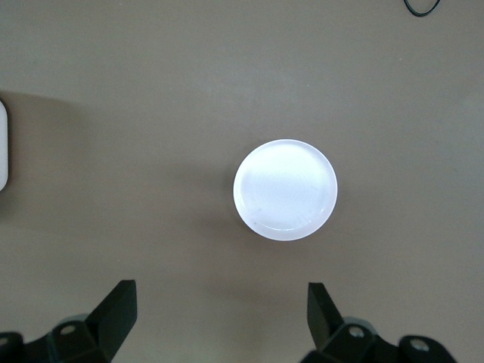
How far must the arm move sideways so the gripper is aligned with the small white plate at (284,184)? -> 8.9 cm to the right
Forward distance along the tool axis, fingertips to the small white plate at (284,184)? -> 37.7 cm
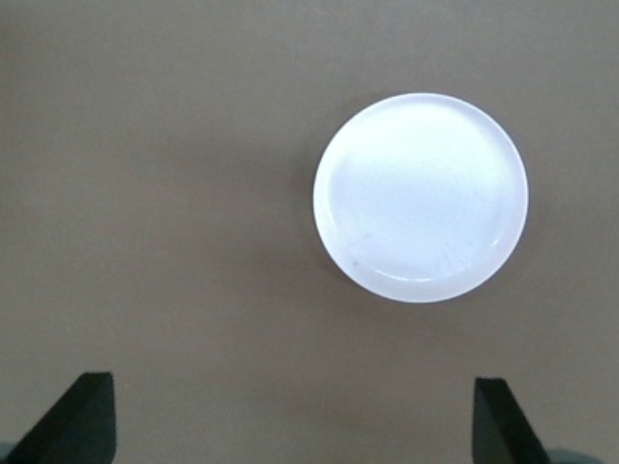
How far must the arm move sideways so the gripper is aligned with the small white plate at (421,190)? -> 8.8 cm to the right
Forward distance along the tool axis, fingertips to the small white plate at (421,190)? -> 38.3 cm
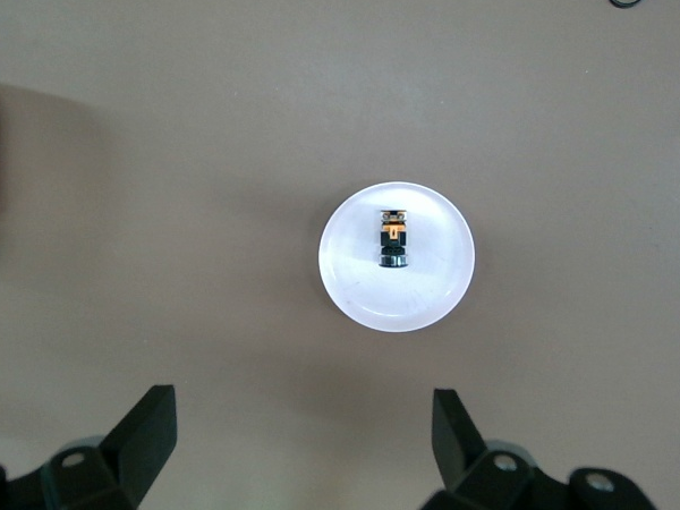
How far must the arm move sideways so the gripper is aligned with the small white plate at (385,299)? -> 7.6 cm to the right
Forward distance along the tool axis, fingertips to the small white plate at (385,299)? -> 38.4 cm
